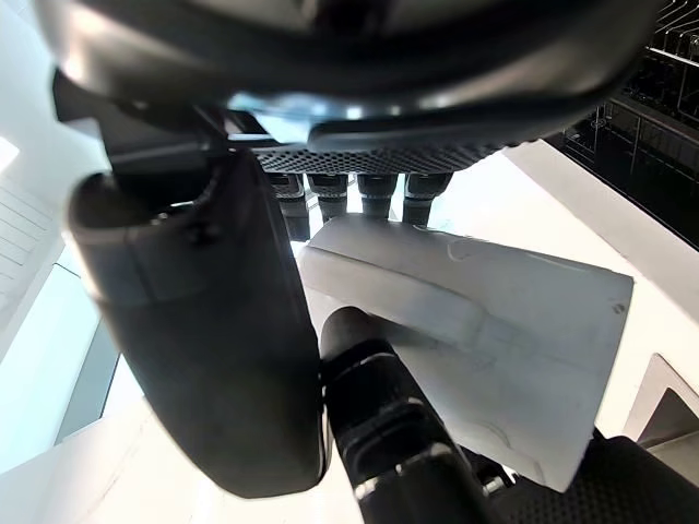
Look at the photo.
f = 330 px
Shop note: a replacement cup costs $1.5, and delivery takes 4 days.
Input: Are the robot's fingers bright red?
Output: No, the robot's fingers are black.
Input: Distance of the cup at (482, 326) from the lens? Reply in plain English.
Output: Maybe 8 centimeters.
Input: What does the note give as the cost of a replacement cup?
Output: $1.5
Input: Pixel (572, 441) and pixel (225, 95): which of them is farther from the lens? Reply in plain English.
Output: My answer is pixel (572, 441).
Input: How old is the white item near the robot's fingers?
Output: Can't tell from the photo.
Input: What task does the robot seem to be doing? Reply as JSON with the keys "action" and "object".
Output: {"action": "holding or moving", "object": "white cup-like item"}
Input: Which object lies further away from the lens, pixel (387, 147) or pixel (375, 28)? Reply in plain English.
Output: pixel (387, 147)
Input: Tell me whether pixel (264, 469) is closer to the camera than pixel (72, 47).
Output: no
